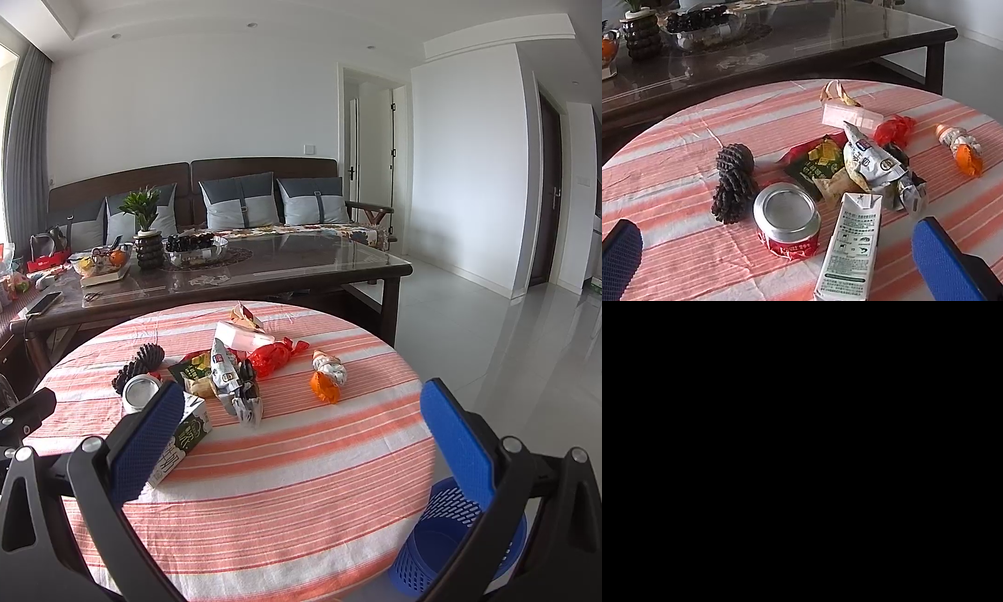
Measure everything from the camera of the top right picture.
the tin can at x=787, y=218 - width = 0.059 meters
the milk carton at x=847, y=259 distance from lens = 0.245 meters
